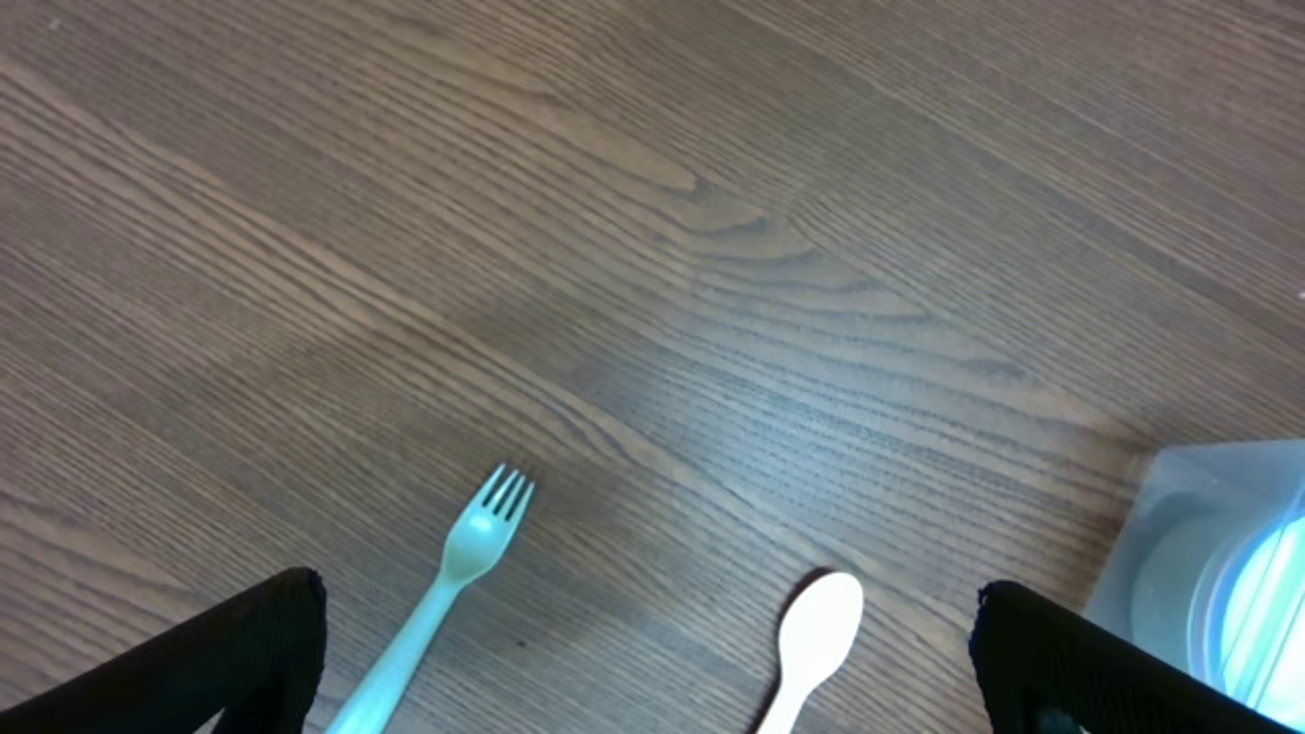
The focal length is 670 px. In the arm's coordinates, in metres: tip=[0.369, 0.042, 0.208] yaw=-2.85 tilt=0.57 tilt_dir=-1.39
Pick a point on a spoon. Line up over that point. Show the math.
Spoon: pixel (822, 618)
Where the gripper would land: (616, 492)
Error right in the picture: about 0.096 m
Error up in the picture: about -0.057 m
Picture right, in the arm's axes = (cos(yaw), sin(yaw)) = (cos(-2.85), sin(-2.85)) = (-0.958, -0.287)
Picture up, in the arm's axes = (-sin(yaw), cos(yaw)) = (0.287, -0.958)
Move = error right * picture right + error up * picture up = 0.096 * (-0.958, -0.287) + (-0.057) * (0.287, -0.958) = (-0.108, 0.027) m
New position = tip + move = (0.369, 0.042) + (-0.108, 0.027) = (0.261, 0.069) m
Distance to move = sqrt((-0.108)^2 + 0.027^2) = 0.111 m
Lined up before moving (within 0.02 m)? 0.111 >= 0.02, so no
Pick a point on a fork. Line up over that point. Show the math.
Fork: pixel (486, 522)
Where the gripper would land: (616, 492)
Error right in the picture: about -0.058 m
Error up in the picture: about -0.014 m
Picture right, in the arm's axes = (cos(yaw), sin(yaw)) = (cos(-2.85), sin(-2.85)) = (-0.958, -0.287)
Picture up, in the arm's axes = (-sin(yaw), cos(yaw)) = (0.287, -0.958)
Move = error right * picture right + error up * picture up = -0.058 * (-0.958, -0.287) + (-0.014) * (0.287, -0.958) = (0.052, 0.030) m
New position = tip + move = (0.369, 0.042) + (0.052, 0.030) = (0.421, 0.072) m
Distance to move = sqrt(0.052^2 + 0.030^2) = 0.060 m
Lined up before moving (within 0.02 m)? 0.060 >= 0.02, so no
